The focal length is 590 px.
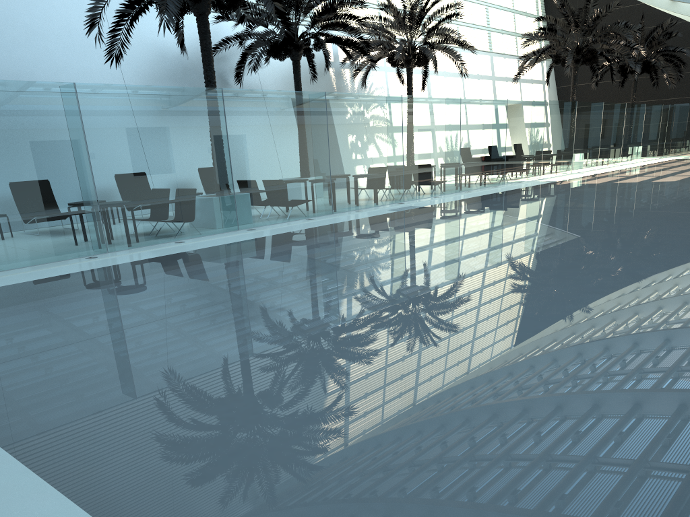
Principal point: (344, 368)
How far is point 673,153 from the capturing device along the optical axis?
31.9 metres

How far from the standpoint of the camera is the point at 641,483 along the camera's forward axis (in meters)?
2.68

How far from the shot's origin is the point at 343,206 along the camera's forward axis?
46.5 feet

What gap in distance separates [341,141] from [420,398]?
11.4m

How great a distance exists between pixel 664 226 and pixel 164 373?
8791mm

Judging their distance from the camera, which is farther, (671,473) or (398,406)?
(398,406)

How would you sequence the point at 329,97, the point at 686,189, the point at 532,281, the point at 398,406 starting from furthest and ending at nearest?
the point at 686,189 → the point at 329,97 → the point at 532,281 → the point at 398,406

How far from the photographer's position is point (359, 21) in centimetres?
1780

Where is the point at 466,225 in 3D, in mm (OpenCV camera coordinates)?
(2316, -2717, 11186)

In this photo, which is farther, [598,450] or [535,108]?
[535,108]

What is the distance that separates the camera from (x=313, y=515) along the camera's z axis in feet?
8.48

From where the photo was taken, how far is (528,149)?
20.6 meters

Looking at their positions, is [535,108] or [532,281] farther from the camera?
[535,108]

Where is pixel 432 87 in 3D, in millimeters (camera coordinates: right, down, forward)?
(3984, -12791, 26824)

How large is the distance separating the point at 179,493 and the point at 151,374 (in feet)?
5.87

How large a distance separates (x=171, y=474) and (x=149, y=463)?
0.66ft

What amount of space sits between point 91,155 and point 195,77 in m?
10.1

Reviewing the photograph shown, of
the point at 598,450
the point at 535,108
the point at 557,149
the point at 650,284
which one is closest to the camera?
the point at 598,450

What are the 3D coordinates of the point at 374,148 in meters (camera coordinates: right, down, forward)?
(0.75, -5.46, 14.61)

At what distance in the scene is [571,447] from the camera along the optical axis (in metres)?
3.02

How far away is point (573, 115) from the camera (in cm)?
2277

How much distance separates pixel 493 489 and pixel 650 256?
609cm

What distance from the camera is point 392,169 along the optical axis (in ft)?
50.1
